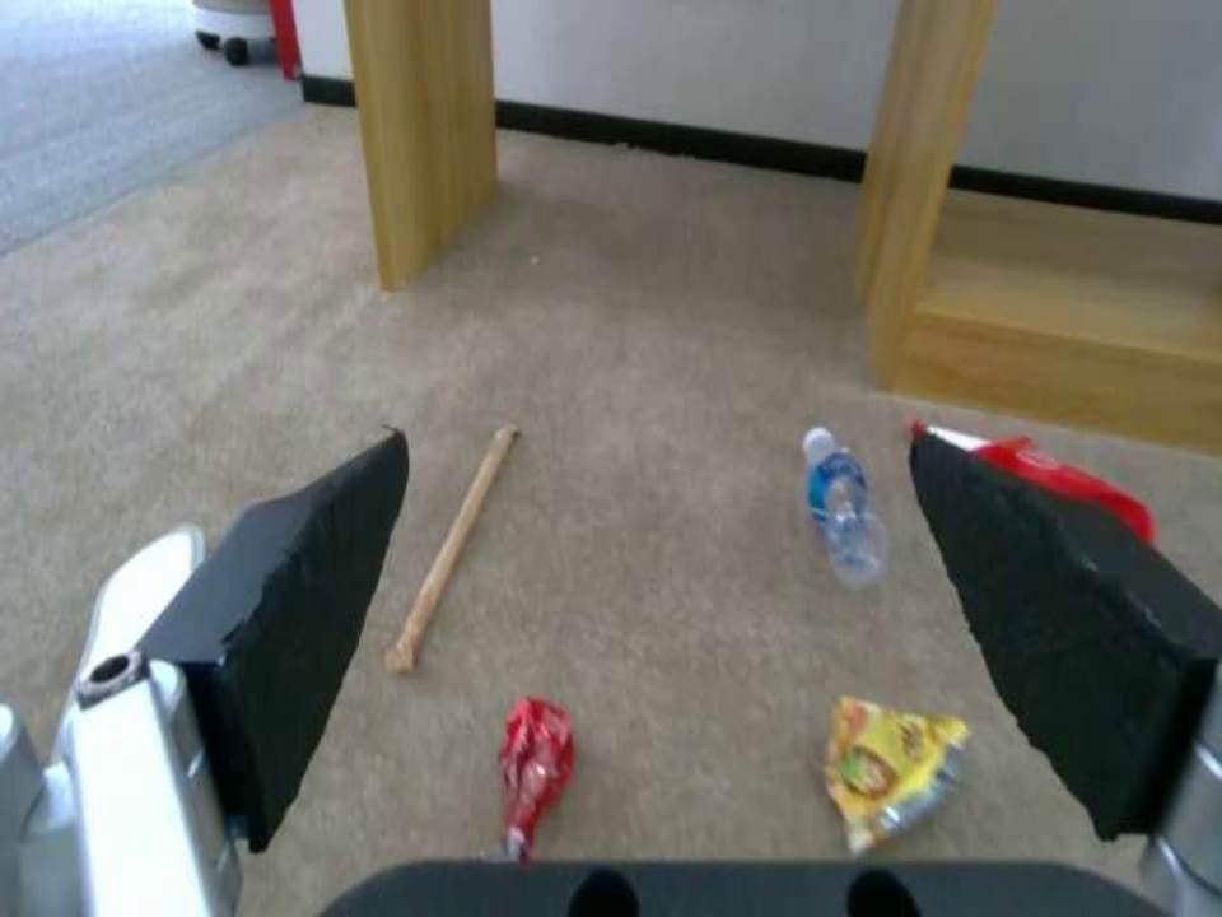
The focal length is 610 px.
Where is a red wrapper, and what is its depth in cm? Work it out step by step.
Position in the image: (536, 753)
Endpoints: (503, 778), (569, 778)
Apparent size = 569 - 503 = 66 px
True size ~ 4.5 cm
Depth = focal length * true size / apparent size = 610 * 4.5 / 66 = 41.6 cm
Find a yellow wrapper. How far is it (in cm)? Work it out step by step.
Position in the image: (892, 762)
Endpoints: (825, 770), (946, 794)
Apparent size = sqrt((946 - 825)**2 + (794 - 770)**2) = 123 px
True size ~ 7.9 cm
Depth = focal length * true size / apparent size = 610 * 7.9 / 123 = 39.2 cm
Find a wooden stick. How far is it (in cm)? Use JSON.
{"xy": [401, 657], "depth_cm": 47.7}
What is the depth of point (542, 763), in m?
0.400
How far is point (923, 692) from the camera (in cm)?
48.3
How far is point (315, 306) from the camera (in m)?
0.834
